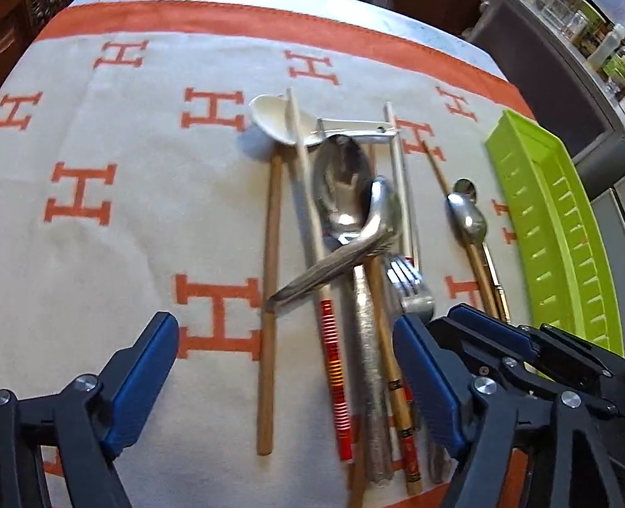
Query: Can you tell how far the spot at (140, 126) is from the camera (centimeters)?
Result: I'd estimate 19.2cm.
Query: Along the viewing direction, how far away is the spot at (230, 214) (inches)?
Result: The depth is 7.4in.
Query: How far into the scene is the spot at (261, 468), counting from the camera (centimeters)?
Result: It's about 14.2cm away.
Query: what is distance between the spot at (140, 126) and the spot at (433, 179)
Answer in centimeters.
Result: The distance is about 23.0cm.
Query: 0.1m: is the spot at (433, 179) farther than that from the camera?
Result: yes
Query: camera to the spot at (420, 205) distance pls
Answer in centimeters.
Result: The spot at (420, 205) sits about 23.8cm away.
